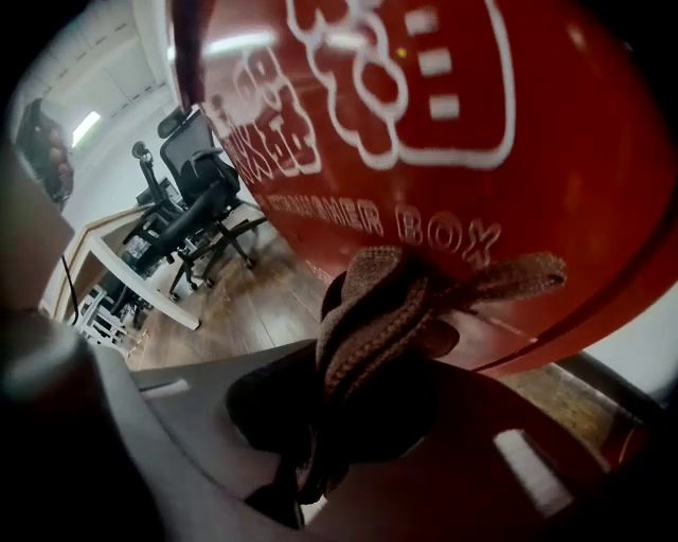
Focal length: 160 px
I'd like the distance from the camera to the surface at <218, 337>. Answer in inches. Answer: 22.1 inches.
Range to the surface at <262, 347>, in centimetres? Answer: 48.3 centimetres.
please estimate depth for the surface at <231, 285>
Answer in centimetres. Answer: 75.9 centimetres.
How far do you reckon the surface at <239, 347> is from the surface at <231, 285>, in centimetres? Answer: 38.7 centimetres.
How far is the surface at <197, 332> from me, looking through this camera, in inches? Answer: 24.2 inches.
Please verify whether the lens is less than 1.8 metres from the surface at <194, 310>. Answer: Yes.
